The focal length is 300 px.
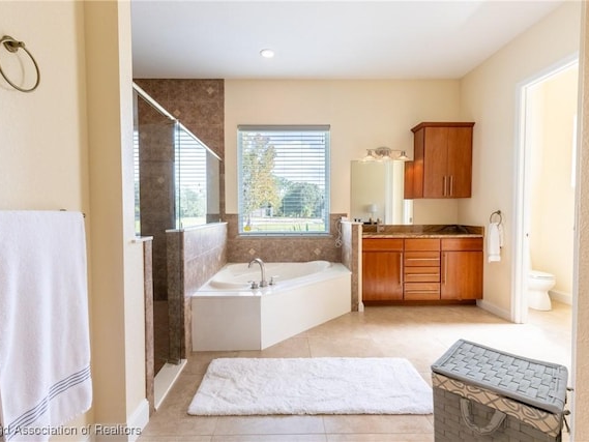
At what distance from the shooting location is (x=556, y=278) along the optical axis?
400cm

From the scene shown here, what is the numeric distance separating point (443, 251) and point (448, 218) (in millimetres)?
687

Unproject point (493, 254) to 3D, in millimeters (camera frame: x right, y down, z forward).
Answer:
(2167, 361, 3388)

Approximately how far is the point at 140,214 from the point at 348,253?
2.46 m

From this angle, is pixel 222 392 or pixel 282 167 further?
pixel 282 167

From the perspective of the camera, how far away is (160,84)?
154 inches

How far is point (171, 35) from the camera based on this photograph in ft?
9.50

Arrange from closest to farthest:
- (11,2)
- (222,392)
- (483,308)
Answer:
(11,2) → (222,392) → (483,308)

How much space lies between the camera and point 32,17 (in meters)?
1.10

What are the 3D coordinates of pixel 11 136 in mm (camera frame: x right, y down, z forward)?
(-978, -294, 1009)

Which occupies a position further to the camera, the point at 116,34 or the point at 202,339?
the point at 202,339

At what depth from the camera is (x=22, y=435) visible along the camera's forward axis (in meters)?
0.92

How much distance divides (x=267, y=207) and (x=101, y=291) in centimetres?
278

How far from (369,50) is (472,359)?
309cm

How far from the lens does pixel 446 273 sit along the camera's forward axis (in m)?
3.75

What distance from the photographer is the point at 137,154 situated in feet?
7.62

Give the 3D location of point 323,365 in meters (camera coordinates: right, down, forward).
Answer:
(0.21, 1.08, 2.27)

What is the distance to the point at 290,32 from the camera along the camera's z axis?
2.90m

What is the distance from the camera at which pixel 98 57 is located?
1.39 metres

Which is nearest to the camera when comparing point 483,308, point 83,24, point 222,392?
point 83,24

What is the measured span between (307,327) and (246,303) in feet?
2.60

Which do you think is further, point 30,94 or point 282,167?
point 282,167

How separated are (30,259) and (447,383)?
168 centimetres
